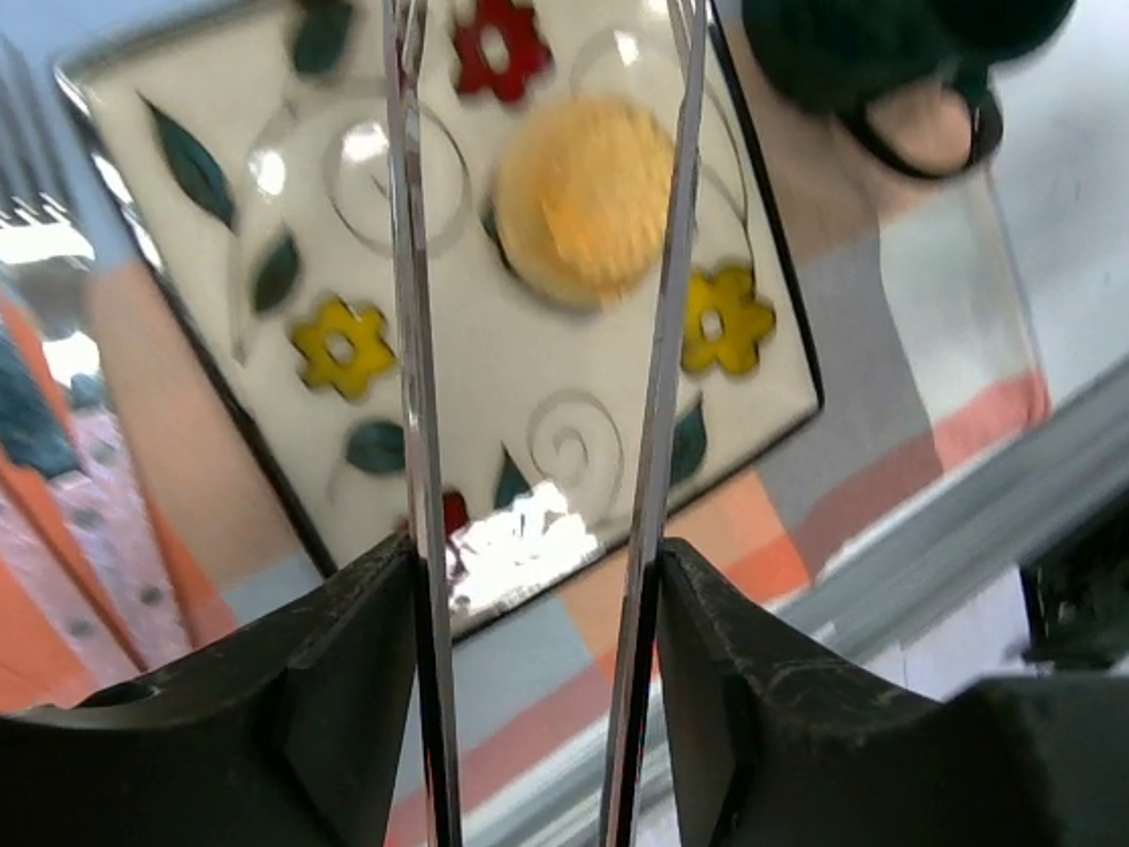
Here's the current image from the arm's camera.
### With columns numbered from the left edge, is the column shift that would bring the mug to the centre negative or positive?
negative

### After spinning the image half a turn, is the floral tray seen at (232, 120) on the left-hand side?
no

